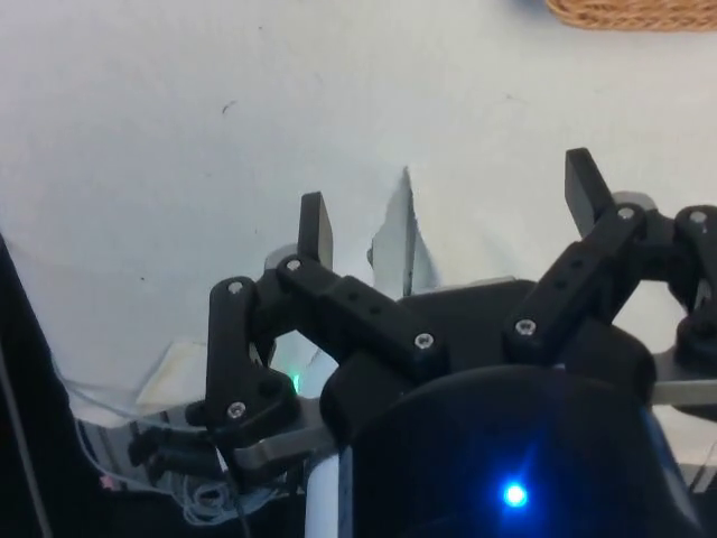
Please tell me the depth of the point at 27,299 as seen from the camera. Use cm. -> About 70.4 cm from the camera.
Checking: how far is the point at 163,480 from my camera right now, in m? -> The point at 163,480 sits about 0.879 m away.
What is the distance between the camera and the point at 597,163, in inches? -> About 23.0 in from the camera.
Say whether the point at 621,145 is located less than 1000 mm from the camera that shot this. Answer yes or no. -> yes
